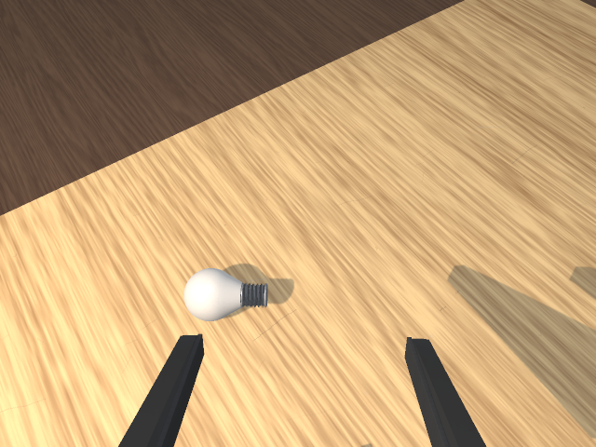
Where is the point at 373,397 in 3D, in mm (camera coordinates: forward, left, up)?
(276, -48, -111)

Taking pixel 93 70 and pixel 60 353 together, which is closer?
pixel 60 353

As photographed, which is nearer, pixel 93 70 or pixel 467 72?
pixel 467 72

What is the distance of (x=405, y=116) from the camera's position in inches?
16.46

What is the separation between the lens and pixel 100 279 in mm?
319

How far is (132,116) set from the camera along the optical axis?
1.338 meters

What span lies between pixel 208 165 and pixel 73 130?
1.122m

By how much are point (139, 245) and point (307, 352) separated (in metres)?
0.154

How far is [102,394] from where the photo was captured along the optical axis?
0.903ft

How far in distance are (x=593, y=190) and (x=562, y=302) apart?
4.73 inches

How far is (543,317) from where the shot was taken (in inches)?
12.08

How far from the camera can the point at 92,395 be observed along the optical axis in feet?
0.902

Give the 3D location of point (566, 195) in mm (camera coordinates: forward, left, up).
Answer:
(367, -228, 24)

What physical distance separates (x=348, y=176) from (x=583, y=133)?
232 millimetres

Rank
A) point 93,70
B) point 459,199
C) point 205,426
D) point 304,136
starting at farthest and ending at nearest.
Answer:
point 93,70, point 304,136, point 459,199, point 205,426

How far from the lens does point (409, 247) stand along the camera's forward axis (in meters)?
0.337

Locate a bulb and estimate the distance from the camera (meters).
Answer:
(221,294), 0.280 meters

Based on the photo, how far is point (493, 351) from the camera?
29.3 cm
